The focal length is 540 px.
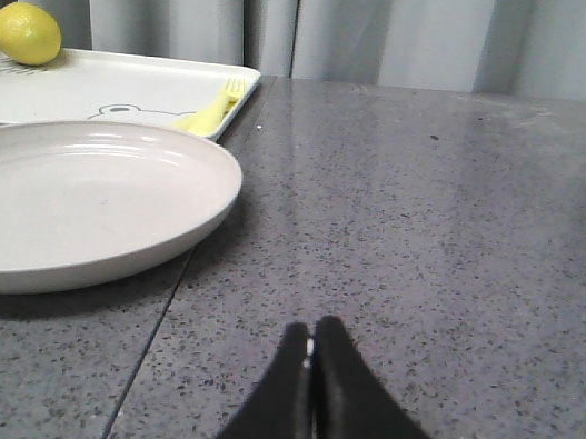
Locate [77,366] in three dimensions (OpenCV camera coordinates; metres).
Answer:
(-0.082, 0.056, 0.214)

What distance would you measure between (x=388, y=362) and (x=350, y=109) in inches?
15.26

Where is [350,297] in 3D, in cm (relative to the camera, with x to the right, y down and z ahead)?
(2.8, 3.7, 25.9)

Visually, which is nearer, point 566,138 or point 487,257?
point 487,257

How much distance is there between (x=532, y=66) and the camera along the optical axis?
63.6 cm

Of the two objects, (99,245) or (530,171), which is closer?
(99,245)

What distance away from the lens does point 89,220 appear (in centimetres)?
31.4

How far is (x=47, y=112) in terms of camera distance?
0.491 m

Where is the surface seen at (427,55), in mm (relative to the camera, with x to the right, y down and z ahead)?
(159, -194, 635)

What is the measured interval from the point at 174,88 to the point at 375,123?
0.226 metres

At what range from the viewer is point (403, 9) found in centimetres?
61.8

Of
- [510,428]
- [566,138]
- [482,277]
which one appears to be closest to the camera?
[510,428]

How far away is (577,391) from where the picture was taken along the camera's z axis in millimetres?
209

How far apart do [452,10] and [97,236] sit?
480 millimetres

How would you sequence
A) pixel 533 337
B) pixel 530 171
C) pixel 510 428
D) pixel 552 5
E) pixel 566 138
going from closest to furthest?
1. pixel 510 428
2. pixel 533 337
3. pixel 530 171
4. pixel 566 138
5. pixel 552 5

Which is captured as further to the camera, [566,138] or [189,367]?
[566,138]

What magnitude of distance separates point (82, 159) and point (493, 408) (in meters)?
0.313

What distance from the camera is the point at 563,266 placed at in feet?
0.959

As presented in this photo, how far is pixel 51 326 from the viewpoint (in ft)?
0.771

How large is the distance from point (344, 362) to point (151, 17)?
2.108 ft

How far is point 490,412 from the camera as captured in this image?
198 millimetres

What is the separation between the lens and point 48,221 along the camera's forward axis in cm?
31.3

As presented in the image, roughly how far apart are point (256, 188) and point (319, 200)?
0.046m
